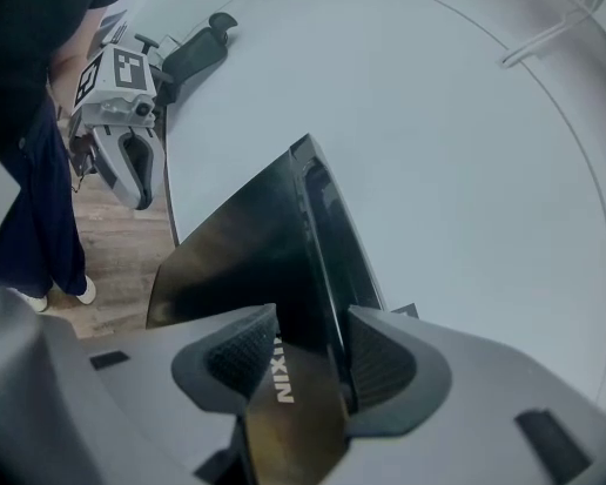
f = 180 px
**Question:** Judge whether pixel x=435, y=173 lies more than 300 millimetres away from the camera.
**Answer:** yes

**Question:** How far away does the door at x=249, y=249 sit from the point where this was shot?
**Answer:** 137 millimetres

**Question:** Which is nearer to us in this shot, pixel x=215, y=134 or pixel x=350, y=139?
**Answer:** pixel x=350, y=139

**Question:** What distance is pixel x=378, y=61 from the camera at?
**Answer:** 454 millimetres

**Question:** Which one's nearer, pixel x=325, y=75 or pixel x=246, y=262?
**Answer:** pixel x=246, y=262

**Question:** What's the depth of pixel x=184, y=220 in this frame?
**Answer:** 1054 millimetres

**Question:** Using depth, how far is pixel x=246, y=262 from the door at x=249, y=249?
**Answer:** 10 millimetres

